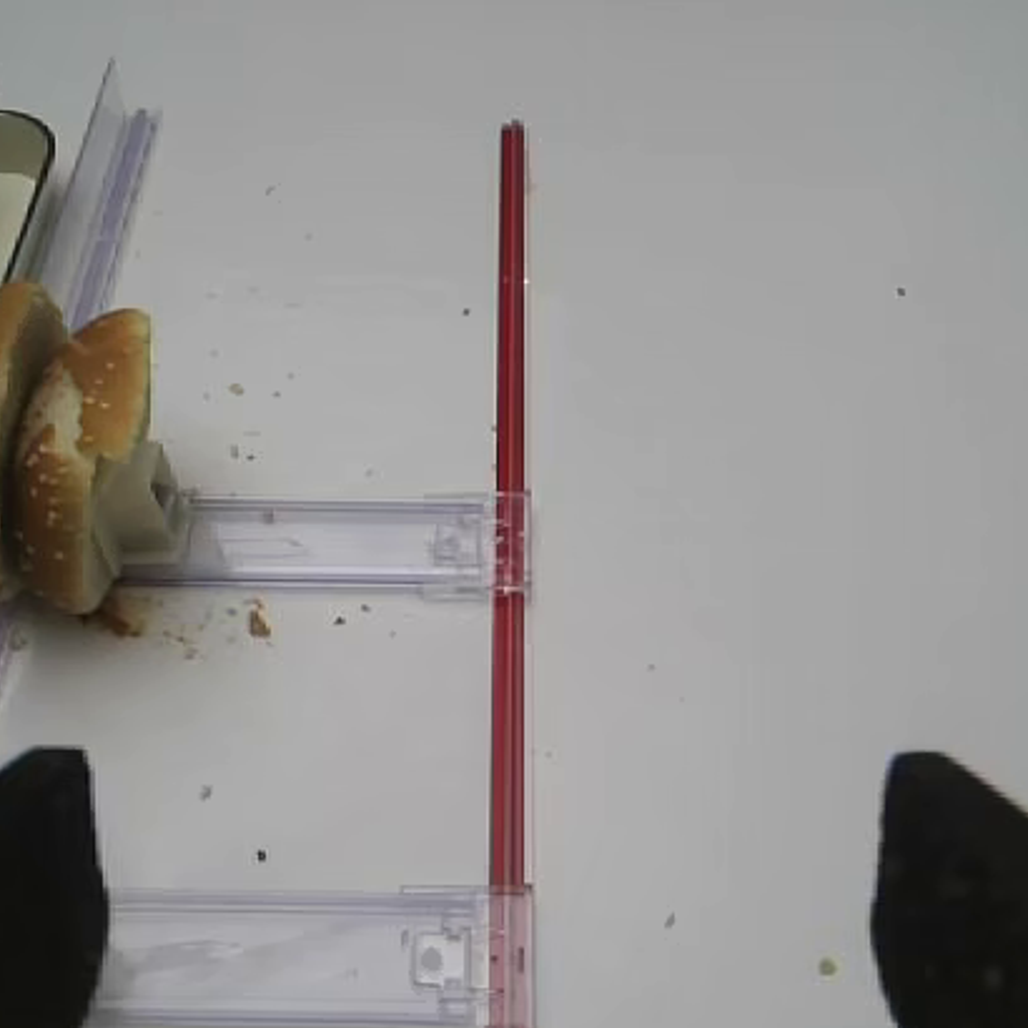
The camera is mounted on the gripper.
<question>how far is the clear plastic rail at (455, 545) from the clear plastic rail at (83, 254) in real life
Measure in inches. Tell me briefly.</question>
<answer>About 8.2 in, straight-line.</answer>
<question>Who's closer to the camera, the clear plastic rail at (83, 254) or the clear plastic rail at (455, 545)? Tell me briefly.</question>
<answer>It looks like the clear plastic rail at (455, 545) is nearer.</answer>
